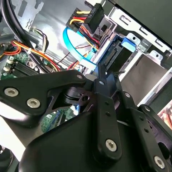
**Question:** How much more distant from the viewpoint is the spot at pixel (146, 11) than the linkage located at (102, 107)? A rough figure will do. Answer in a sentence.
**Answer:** Along the depth axis, the spot at pixel (146, 11) lies beyond the linkage located at (102, 107) by 5 cm.

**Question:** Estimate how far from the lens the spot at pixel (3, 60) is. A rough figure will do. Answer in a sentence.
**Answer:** From where the picture was taken, the spot at pixel (3, 60) is about 32 cm away.

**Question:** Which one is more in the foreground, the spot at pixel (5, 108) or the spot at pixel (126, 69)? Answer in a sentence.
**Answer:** Depth-wise, of the spot at pixel (5, 108) and the spot at pixel (126, 69), the nearer is the spot at pixel (5, 108).

